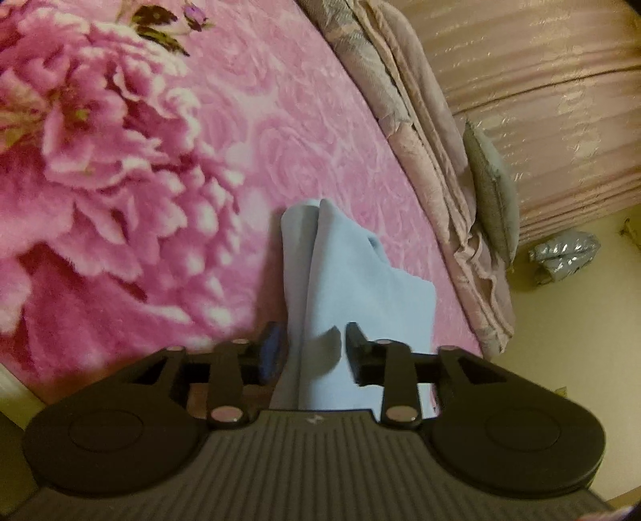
which one is more distant point x=292, y=280 or point x=534, y=248
Answer: Point x=534, y=248 is deeper.
which one is more distant point x=341, y=66 or point x=227, y=70
Answer: Point x=341, y=66 is deeper.
which one is more distant point x=462, y=51 or point x=370, y=172
Answer: Point x=462, y=51 is deeper.
What's the straight distance from point x=292, y=280 over to point x=227, y=70 in centimetres?
Answer: approx 19.2 centimeters
From this vantage point, how far off is point x=281, y=29 in centimetres?
Answer: Point x=281, y=29 sits about 35.7 centimeters away.
how far away is point x=281, y=29 from point x=370, y=172
Give it in centimetres.
Answer: 27.8 centimeters
